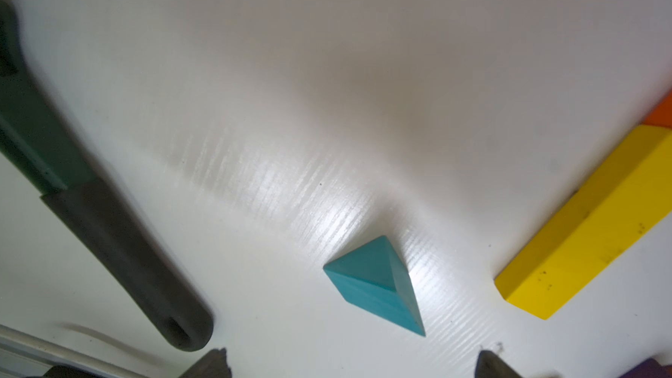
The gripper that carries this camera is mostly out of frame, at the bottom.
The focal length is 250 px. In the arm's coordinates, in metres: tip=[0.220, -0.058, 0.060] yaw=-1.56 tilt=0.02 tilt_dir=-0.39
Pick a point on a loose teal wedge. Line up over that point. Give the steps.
Loose teal wedge: pixel (375, 286)
Where the gripper would land: (350, 292)
Gap right in the picture ≈ 0.011 m
Gap up in the picture ≈ 0.013 m
Picture right, in the arm's axes = (cos(yaw), sin(yaw)) = (cos(-1.56), sin(-1.56)) = (0.011, -1.000)
Picture up, in the arm's axes = (-sin(yaw), cos(yaw)) = (1.000, 0.011)
Move = gap right × picture right + gap up × picture up = 0.011 × (0.011, -1.000) + 0.013 × (1.000, 0.011) = (0.013, -0.011) m
New position = tip + move = (0.220, -0.058) + (0.013, -0.011) = (0.233, -0.069) m
Distance to move = √(0.013² + (-0.011)²) = 0.017 m
Already lined up (within 0.02 m)? 0.017 < 0.02, so yes
